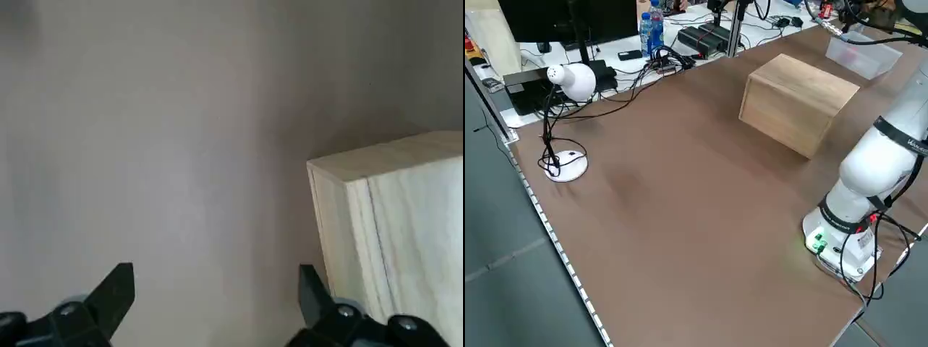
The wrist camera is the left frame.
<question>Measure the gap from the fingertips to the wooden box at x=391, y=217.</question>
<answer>29.3 cm in a straight line.</answer>
